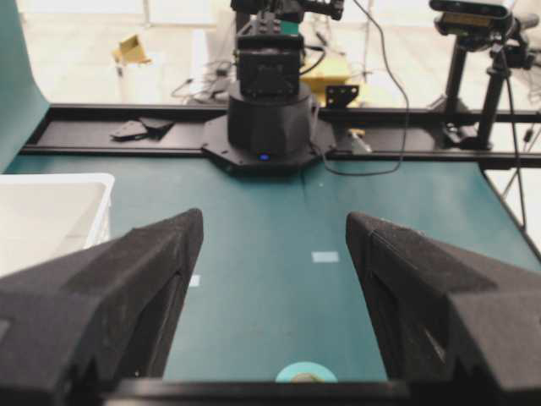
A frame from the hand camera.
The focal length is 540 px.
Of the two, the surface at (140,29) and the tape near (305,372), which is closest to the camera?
the tape near (305,372)
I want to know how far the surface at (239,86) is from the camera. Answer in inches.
30.0 inches
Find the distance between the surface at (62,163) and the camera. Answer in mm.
775 millimetres
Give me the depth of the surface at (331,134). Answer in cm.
84.1 centimetres
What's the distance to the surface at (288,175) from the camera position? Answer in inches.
29.9 inches
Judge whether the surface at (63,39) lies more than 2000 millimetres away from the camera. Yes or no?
yes
